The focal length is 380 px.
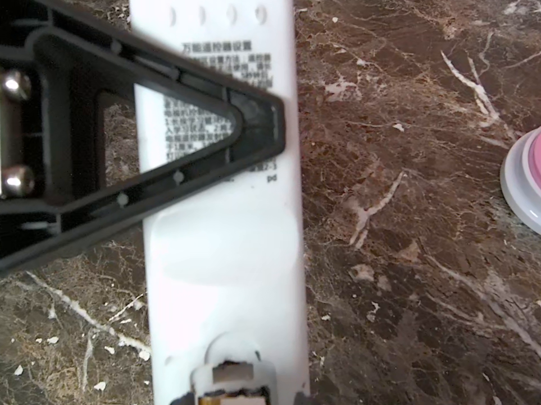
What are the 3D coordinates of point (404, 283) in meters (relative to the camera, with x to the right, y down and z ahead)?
(0.090, 0.052, 0.266)

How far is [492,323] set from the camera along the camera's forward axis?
0.250 metres

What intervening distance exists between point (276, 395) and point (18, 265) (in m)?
0.075

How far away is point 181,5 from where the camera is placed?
3.82 inches

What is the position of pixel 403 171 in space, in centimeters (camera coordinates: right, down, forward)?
(10.1, -2.2, 30.3)

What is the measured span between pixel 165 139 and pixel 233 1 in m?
0.039

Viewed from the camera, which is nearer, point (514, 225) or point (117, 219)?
point (117, 219)

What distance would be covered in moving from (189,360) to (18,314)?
262mm

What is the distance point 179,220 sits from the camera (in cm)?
10.3

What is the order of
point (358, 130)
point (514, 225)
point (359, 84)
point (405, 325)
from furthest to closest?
point (359, 84)
point (358, 130)
point (514, 225)
point (405, 325)

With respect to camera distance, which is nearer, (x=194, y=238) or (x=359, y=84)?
(x=194, y=238)

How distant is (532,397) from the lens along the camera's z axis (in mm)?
230

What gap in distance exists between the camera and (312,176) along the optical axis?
31.1 centimetres

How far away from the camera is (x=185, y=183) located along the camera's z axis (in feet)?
0.325

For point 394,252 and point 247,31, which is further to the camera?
point 394,252

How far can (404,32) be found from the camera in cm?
36.5

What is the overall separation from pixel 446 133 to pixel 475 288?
11.7cm

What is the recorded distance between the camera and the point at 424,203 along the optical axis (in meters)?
0.289

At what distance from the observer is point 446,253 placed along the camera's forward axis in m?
0.271

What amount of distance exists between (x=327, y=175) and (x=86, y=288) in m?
0.211

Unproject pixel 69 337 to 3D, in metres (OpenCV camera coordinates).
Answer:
(-0.153, 0.097, 0.276)

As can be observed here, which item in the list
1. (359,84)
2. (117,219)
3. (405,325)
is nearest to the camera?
(117,219)

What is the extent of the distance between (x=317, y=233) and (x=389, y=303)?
67 mm
